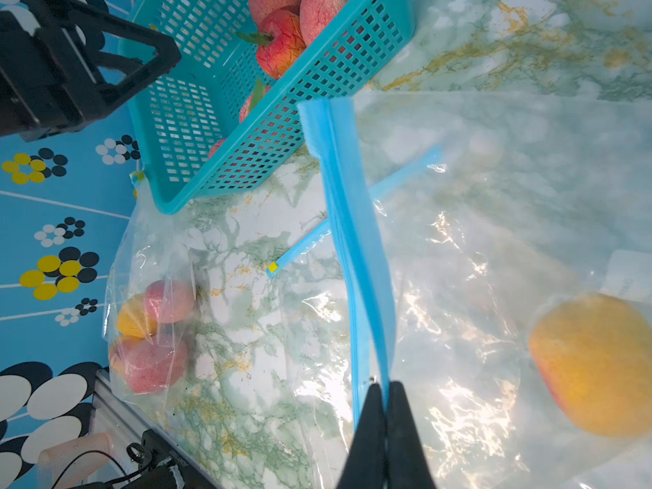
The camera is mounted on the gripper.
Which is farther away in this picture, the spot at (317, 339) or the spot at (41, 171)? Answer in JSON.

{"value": "spot at (41, 171)"}

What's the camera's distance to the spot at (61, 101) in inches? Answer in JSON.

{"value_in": 8.0}

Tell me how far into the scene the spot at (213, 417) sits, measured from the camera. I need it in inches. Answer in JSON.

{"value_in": 17.6}

